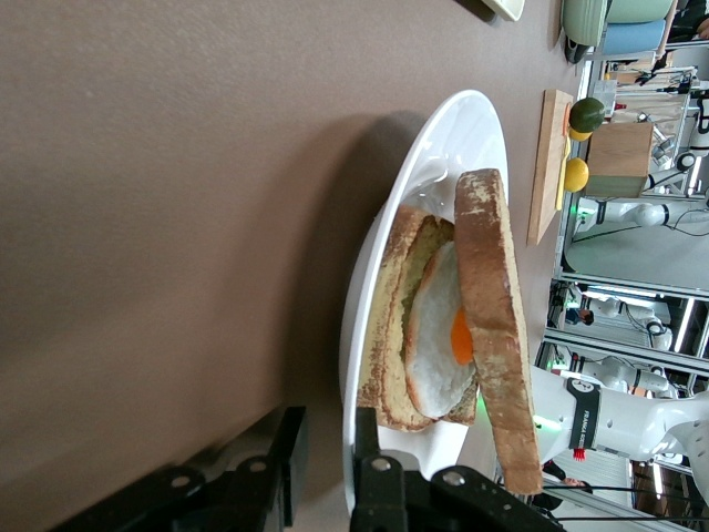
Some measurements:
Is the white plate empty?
No, there is food on the plate.
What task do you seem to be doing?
I seem to be making a fried egg sandwich.
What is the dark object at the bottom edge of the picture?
It is my black gripper.
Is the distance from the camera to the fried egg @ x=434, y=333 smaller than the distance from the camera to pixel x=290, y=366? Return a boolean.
false
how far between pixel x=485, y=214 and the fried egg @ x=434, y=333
Just about 61 mm.
